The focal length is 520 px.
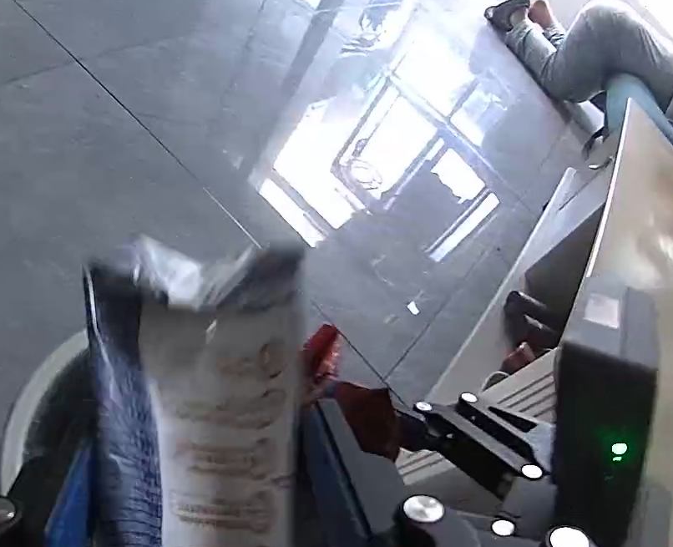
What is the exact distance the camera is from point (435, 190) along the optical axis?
3.690ft

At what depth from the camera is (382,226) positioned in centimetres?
95.3

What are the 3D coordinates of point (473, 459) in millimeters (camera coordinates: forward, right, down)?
(199, 60, 75)

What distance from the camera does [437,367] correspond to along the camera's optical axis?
32.72 inches

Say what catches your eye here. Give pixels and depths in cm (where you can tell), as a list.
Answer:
- person [635, 59]
- white round bin [37, 402]: 26.9 cm

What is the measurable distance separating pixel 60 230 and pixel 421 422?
58.1 centimetres

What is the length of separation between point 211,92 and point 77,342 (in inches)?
29.52

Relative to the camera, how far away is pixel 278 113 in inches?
39.35

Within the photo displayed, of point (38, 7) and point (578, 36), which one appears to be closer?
point (38, 7)

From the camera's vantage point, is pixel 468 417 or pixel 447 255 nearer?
pixel 468 417

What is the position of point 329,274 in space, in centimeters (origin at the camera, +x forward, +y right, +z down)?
(82.2, -1.1, 0.1)

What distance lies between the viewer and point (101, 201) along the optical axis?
67.2 cm

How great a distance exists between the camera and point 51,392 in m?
0.284

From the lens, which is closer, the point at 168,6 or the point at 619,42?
the point at 168,6

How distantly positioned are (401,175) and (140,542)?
1051mm

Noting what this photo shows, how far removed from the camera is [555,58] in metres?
2.040

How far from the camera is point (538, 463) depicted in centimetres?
18.4

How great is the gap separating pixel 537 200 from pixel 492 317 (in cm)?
81.5
